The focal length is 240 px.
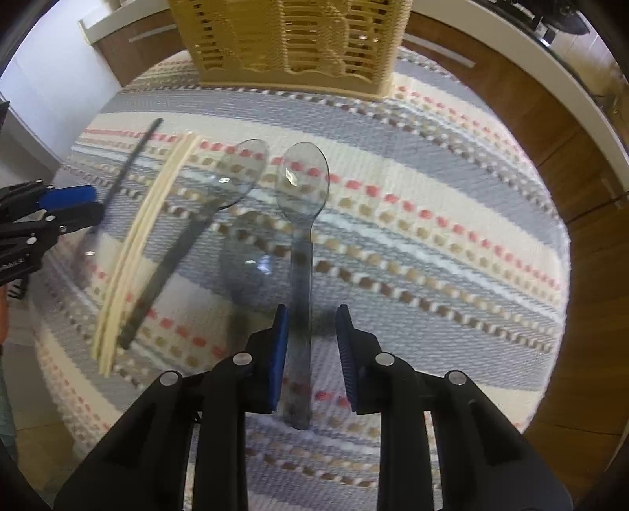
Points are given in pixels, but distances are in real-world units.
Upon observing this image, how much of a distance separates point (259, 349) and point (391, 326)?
79 mm

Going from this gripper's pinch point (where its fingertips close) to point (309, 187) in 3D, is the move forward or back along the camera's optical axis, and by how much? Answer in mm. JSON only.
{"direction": "forward", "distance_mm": 20}

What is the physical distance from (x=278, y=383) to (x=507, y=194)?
0.699ft

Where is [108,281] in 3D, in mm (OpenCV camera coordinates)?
(-156, 19, 134)

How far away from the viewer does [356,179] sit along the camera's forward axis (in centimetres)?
15.0

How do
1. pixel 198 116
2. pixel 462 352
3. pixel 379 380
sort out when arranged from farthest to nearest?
pixel 198 116, pixel 462 352, pixel 379 380

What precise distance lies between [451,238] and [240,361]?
0.14 metres

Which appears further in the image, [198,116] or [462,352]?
[198,116]

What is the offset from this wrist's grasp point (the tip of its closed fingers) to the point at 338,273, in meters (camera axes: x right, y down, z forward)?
(0.013, -0.027, 0.007)

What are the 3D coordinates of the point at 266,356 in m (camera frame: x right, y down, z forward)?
(-0.017, 0.035, 0.079)

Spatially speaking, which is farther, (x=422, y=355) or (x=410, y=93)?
(x=410, y=93)

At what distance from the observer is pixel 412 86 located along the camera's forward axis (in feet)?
0.58

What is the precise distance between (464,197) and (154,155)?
248mm

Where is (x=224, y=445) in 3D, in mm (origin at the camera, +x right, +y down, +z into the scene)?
(-21, 45, 41)

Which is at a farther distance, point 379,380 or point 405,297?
point 405,297

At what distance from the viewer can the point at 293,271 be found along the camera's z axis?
0.14m

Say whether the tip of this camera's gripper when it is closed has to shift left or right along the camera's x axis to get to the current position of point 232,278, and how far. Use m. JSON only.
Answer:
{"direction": "left", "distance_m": 0.048}

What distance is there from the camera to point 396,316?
130mm

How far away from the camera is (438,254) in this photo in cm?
13.8

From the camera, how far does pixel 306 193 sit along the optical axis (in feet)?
0.48

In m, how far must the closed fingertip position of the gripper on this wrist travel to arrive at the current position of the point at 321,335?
0.008

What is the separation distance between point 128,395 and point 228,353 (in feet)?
0.32

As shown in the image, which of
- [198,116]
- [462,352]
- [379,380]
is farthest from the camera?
[198,116]

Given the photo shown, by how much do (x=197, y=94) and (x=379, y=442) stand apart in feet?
1.05

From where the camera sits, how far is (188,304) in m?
0.13

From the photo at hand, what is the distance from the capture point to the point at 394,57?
0.419 feet

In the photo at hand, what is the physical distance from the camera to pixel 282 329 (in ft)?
0.32
